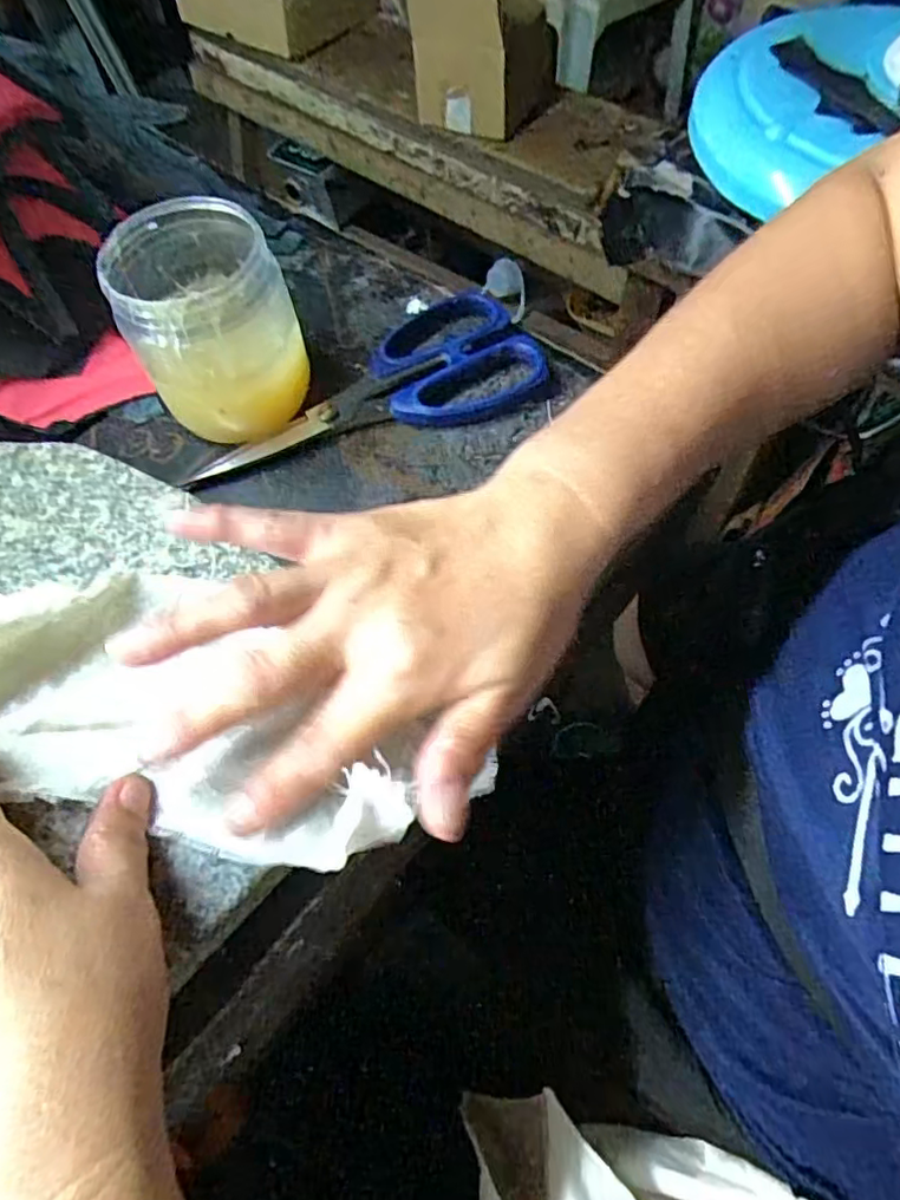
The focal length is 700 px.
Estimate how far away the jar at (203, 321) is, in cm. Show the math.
Opposite edges: (151, 205), (268, 438)
Actual size ≈ 12.3 cm
Size in the image = √((268 − 151)² + (438 − 205)²) = 261 px
Depth = focal length × actual size / size in the image = 700 × 12.3 / 261 = 33.0 cm
